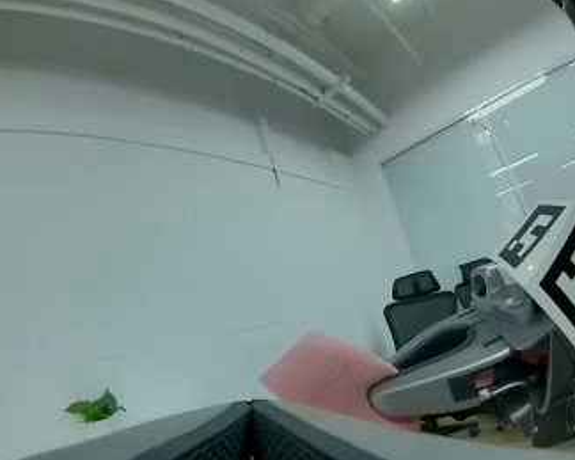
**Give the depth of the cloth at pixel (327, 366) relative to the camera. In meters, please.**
About 0.190 m

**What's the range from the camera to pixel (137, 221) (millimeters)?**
About 1196 mm

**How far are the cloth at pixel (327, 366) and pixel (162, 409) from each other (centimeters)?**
About 112.2 cm

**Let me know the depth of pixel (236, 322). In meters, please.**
About 1.354 m

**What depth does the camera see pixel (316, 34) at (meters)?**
About 2.373 m

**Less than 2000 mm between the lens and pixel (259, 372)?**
Yes

